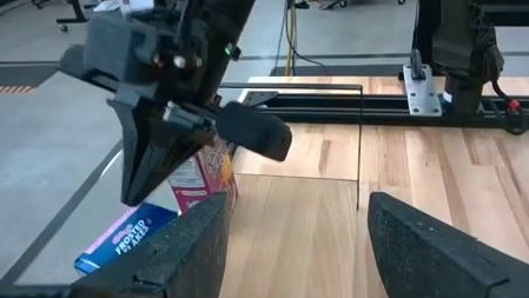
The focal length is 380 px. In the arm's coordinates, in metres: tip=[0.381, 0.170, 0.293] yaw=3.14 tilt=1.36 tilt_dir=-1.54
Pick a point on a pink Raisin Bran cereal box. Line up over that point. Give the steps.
Pink Raisin Bran cereal box: at (203, 178)
Going straight down, the gripper lands: below the image
Error right in the image ≈ -0.093 m
Error up in the image ≈ 0.219 m
Image right, in the arm's axes = (cos(yaw), sin(yaw)) = (cos(3.14), sin(3.14)) = (-1.000, 0.002)
Image up, in the arm's axes = (-sin(yaw), cos(yaw)) = (-0.002, -1.000)
Move = error right × image right + error up × image up = -0.093 × (-1.000, 0.002) + 0.219 × (-0.002, -1.000) = (0.093, -0.219) m
Target = tip + move = (0.381, 0.170) + (0.093, -0.219) = (0.474, -0.049) m
Distance to move = √(0.093² + (-0.219)²) = 0.238 m
Already lined up (within 0.02 m)? 0.238 ≥ 0.02, so no
